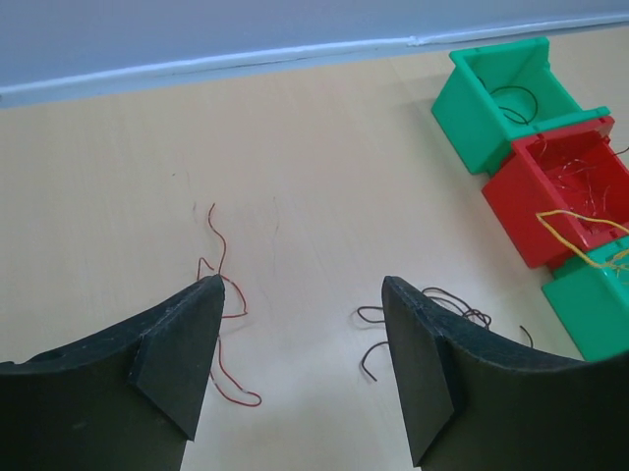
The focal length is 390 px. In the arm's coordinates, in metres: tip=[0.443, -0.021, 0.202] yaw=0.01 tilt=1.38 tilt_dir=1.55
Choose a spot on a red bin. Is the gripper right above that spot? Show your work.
Red bin: at (566, 169)
Where the gripper would land: (276, 367)
Gap right in the image ≈ 0.333 m
Gap up in the image ≈ 0.232 m
Image right, in the arm's axes = (cos(yaw), sin(yaw)) = (cos(0.01), sin(0.01)) = (1.000, 0.010)
Image up, in the arm's axes = (-sin(yaw), cos(yaw)) = (-0.010, 1.000)
Move = gap right × image right + gap up × image up = 0.333 × (1.000, 0.010) + 0.232 × (-0.010, 1.000) = (0.331, 0.235) m
New position = tip + move = (0.443, -0.021) + (0.331, 0.235) = (0.774, 0.214) m
Length of the move = √(0.331² + 0.235²) = 0.406 m
Lined up (within 0.02 m)? 0.406 ≥ 0.02, so no
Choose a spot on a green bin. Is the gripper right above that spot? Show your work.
Green bin: at (484, 108)
Where the gripper would land: (276, 367)
Gap right in the image ≈ 0.192 m
Gap up in the image ≈ 0.241 m
Image right, in the arm's axes = (cos(yaw), sin(yaw)) = (cos(0.01), sin(0.01)) = (1.000, 0.010)
Image up, in the arm's axes = (-sin(yaw), cos(yaw)) = (-0.010, 1.000)
Move = gap right × image right + gap up × image up = 0.192 × (1.000, 0.010) + 0.241 × (-0.010, 1.000) = (0.190, 0.243) m
New position = tip + move = (0.443, -0.021) + (0.190, 0.243) = (0.633, 0.222) m
Length of the move = √(0.190² + 0.243²) = 0.308 m
Lined up (within 0.02 m)? 0.308 ≥ 0.02, so no
